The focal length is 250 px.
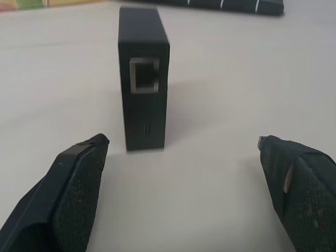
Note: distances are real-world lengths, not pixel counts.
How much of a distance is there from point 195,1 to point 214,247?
27.3cm

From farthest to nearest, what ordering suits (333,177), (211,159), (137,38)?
(211,159)
(137,38)
(333,177)

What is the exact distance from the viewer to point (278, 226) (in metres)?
0.090

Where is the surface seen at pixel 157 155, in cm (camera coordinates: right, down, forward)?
(-0.5, 1.4, 11.7)

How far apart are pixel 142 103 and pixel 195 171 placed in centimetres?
3.8

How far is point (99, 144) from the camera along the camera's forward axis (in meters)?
0.096

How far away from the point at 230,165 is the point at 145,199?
4.0 cm

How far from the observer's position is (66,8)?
301 millimetres

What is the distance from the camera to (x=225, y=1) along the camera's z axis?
27.6 cm

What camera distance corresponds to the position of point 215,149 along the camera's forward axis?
0.384 feet

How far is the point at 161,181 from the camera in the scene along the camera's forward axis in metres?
0.105

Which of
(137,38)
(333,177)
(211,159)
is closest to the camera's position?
(333,177)

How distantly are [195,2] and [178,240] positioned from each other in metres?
0.272

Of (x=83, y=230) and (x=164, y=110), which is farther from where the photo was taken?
(x=164, y=110)

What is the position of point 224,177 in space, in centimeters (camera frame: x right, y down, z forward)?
(2.4, 2.2, 10.6)

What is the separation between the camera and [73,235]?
6.6 cm

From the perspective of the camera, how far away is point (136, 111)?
0.339ft

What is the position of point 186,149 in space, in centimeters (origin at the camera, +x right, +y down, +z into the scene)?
(0.8, 1.1, 11.7)

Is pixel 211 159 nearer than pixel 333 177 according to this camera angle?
No

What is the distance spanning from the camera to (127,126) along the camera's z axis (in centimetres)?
10.7

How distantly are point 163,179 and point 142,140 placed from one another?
21 millimetres

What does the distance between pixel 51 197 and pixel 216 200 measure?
0.064m
